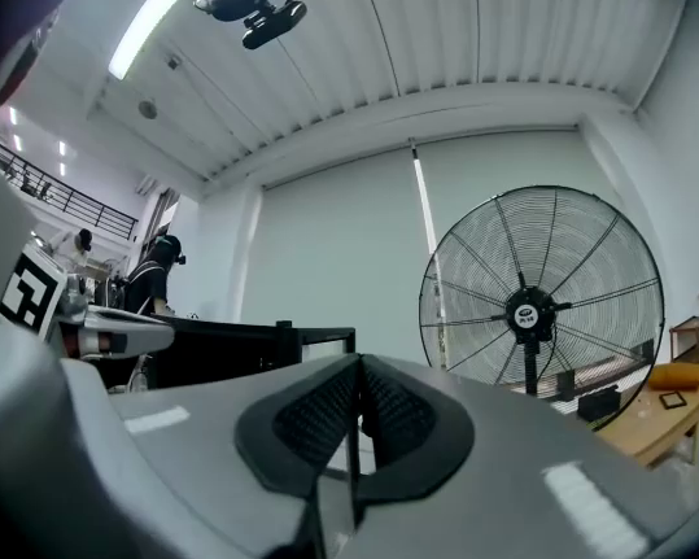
Query: Compute the depth of the fridge at (236, 349) in camera coordinates.
Options: 2.2 meters | 0.5 meters | 4.8 meters | 1.0 meters
Result: 0.5 meters
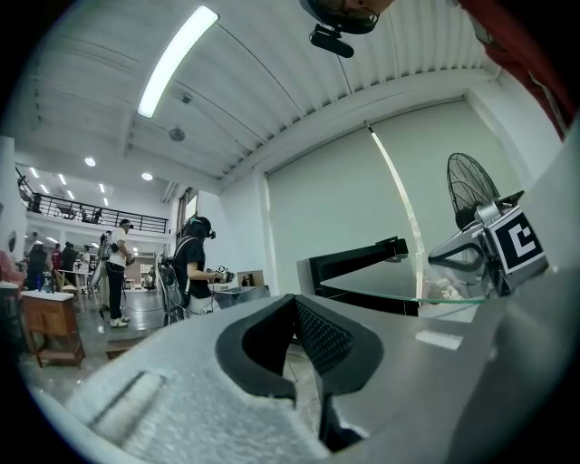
Query: Compute the depth of the shelf at (359, 263) in camera coordinates.
Options: 1.2 meters | 0.7 meters | 0.5 meters
Result: 0.5 meters
